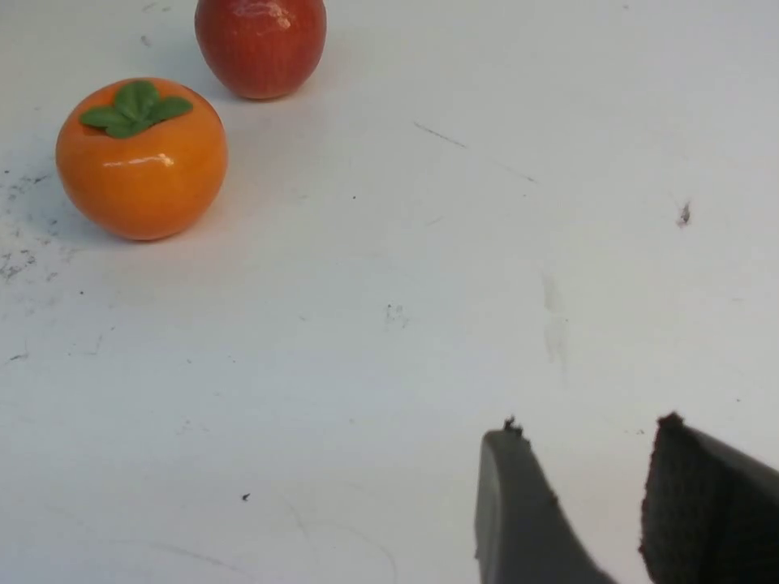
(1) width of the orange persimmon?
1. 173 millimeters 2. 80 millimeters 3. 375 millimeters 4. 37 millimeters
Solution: 2
